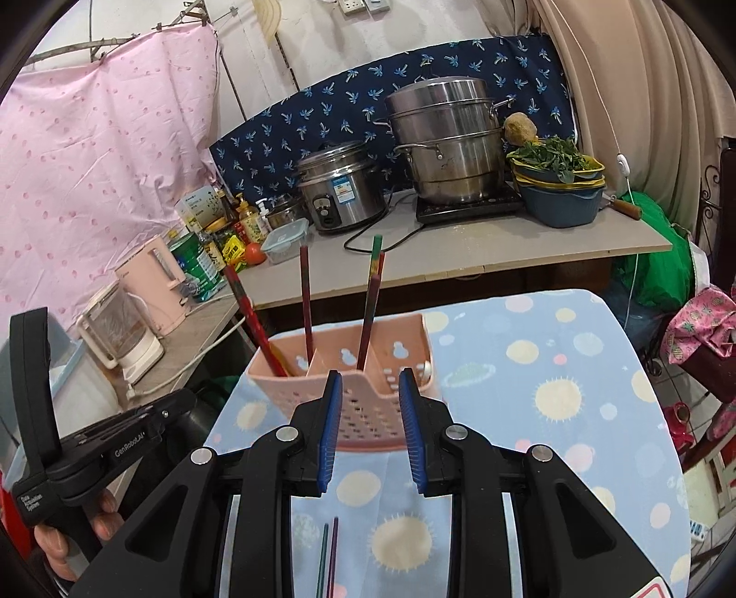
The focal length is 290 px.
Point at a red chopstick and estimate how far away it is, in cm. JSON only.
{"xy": [302, 250], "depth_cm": 27.1}
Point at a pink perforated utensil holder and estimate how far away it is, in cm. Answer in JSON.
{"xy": [399, 339], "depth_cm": 28.4}
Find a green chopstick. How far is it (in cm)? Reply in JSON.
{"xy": [325, 532], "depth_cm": 24.0}
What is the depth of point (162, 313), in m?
0.626
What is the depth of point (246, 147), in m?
0.974
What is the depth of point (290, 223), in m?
0.918
